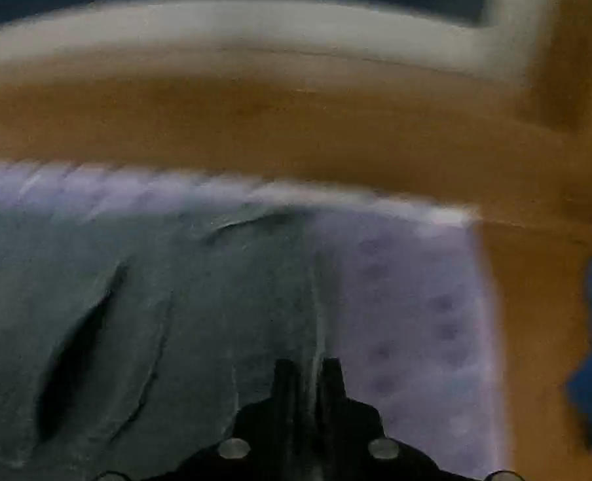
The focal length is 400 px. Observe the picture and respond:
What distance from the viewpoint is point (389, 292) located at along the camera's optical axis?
271 mm

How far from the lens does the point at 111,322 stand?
0.793ft

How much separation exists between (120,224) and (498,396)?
30.2 centimetres

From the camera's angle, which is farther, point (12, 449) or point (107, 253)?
point (107, 253)

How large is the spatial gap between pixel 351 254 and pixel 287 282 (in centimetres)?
5.3

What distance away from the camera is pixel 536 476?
0.617ft

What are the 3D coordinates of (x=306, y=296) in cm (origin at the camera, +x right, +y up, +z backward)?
(0.7, -3.7, -26.4)

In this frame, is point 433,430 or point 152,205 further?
point 152,205

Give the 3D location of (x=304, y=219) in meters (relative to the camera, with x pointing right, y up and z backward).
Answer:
(0.007, 0.016, -0.309)

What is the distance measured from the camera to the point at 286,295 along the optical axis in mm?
264

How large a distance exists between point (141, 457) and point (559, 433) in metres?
0.265

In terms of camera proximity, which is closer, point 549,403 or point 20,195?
point 549,403

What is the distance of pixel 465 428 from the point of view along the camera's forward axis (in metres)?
0.209

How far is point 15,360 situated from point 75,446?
7.9cm

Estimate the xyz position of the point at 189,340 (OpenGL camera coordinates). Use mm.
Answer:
(-66, -62, -238)

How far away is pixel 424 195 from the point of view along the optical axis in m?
0.337

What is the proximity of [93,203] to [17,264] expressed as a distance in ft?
0.276

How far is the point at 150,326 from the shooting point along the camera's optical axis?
0.243 metres

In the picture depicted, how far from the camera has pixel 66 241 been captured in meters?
0.283

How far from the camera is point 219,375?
0.224 m

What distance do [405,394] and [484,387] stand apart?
56mm
